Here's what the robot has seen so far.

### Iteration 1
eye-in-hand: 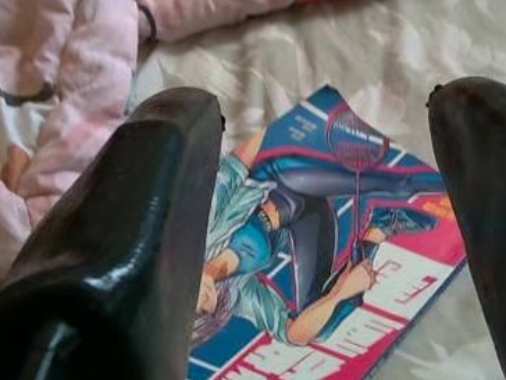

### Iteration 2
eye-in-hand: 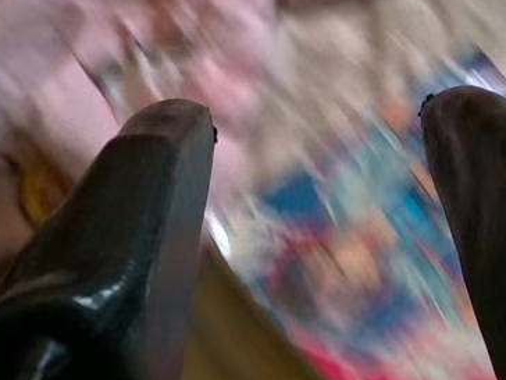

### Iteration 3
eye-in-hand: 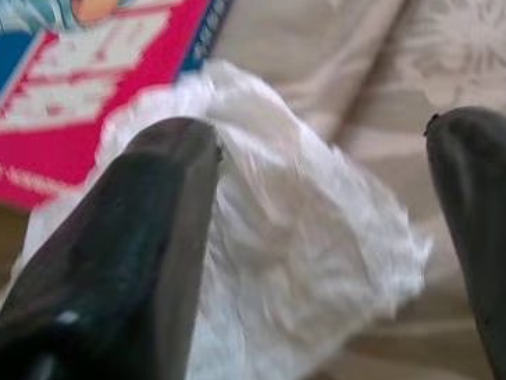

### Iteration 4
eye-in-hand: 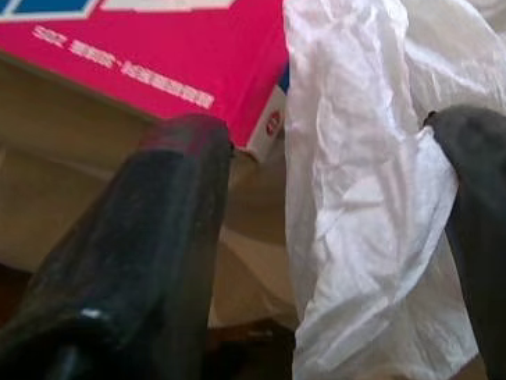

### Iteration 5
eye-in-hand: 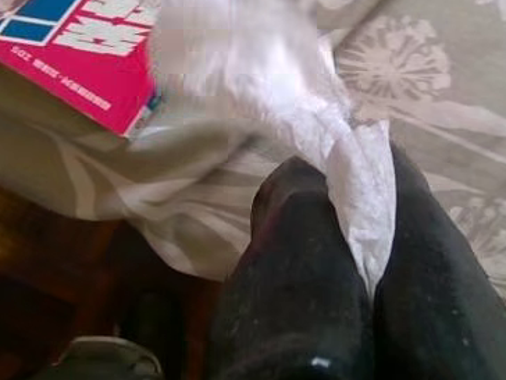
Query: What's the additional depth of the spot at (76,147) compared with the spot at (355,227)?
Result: 215 millimetres
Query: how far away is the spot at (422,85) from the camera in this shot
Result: 278 millimetres
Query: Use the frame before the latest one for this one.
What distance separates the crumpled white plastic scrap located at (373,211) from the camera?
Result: 89 millimetres
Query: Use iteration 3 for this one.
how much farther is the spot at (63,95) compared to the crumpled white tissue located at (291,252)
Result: 44 millimetres
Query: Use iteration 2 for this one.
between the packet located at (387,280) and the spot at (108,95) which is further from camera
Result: the spot at (108,95)
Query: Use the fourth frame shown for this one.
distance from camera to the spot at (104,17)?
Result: 140 millimetres
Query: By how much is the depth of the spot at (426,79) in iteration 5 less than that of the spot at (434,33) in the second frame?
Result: 91 millimetres
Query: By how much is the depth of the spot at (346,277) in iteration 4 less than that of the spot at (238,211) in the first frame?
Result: 253 millimetres
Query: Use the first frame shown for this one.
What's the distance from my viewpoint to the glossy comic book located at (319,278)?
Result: 314 millimetres
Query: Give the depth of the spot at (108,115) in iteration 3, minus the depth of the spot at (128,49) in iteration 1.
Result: -198 millimetres
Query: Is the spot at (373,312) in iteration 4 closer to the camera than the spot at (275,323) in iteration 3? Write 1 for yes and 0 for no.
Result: 1
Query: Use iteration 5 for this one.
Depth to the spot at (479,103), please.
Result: 281 millimetres
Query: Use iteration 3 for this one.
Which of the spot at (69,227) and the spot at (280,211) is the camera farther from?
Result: the spot at (280,211)
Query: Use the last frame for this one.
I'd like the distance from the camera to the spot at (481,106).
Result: 281 millimetres
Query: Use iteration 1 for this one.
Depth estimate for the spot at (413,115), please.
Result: 402 millimetres
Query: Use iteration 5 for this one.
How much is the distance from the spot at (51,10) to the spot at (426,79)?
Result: 181 millimetres
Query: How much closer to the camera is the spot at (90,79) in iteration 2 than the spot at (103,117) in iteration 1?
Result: 57 millimetres
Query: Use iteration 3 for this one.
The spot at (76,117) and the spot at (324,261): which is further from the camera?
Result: the spot at (76,117)
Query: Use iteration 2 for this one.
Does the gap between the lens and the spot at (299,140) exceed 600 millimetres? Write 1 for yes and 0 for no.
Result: 0
